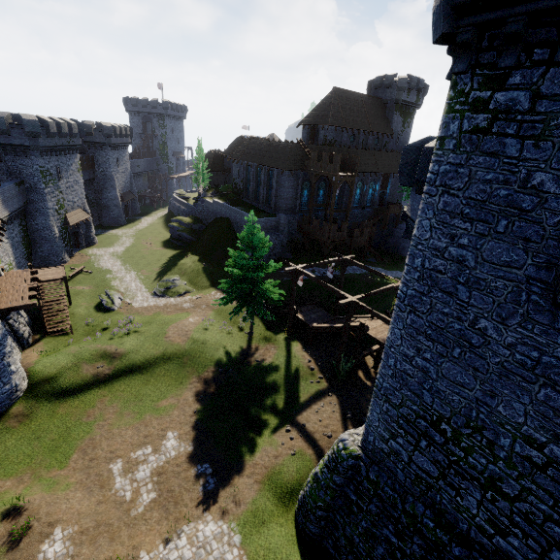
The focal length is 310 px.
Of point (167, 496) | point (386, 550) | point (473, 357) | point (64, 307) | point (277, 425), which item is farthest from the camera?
point (64, 307)

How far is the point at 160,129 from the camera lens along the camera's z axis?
250 feet

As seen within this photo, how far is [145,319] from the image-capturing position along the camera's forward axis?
30309mm

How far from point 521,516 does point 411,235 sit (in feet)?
37.1

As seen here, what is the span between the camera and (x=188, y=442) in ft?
61.7

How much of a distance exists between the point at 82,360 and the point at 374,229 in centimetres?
4059

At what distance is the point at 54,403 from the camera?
20.5m

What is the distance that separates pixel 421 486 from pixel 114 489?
14.6m

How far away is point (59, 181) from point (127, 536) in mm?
41017

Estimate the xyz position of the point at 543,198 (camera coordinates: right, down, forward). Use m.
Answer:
(5.57, -1.74, 6.42)

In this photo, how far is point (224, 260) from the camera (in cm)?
4141

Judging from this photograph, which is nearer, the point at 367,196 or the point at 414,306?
the point at 414,306

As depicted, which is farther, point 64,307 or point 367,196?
point 367,196

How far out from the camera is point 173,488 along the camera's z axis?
16283mm

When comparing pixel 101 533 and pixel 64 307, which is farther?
pixel 64 307

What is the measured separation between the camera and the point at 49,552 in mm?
13237

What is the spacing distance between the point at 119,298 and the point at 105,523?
22.7 m

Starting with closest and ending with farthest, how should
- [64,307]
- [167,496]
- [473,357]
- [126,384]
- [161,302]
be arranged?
[473,357] < [167,496] < [126,384] < [64,307] < [161,302]

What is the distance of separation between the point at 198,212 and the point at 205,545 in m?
46.9

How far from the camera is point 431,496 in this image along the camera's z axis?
1025 cm

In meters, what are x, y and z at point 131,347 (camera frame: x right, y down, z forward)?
(-11.74, 5.31, 25.03)

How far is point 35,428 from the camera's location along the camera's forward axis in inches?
752

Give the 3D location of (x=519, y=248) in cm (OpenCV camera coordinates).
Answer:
(545, -72, 694)
